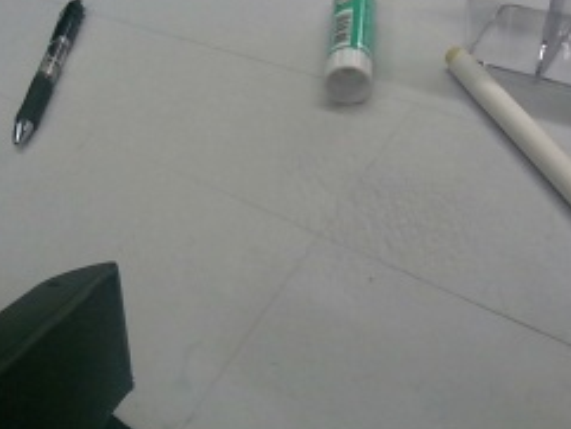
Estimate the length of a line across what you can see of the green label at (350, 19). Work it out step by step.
True size ~ 2.2 cm
Edges: (332, 18), (372, 22)
Apparent size = sqrt((372 - 332)**2 + (22 - 18)**2) = 40 px
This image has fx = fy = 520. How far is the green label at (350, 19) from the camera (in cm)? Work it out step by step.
Depth = focal length * true size / apparent size = 520 * 2.2 / 40 = 28.6 cm
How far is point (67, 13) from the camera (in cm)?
36.4
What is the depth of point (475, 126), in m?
0.26
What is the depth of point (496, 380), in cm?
18.7
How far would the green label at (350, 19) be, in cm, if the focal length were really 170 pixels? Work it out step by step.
Depth = focal length * true size / apparent size = 170 * 2.2 / 40 = 9.4 cm
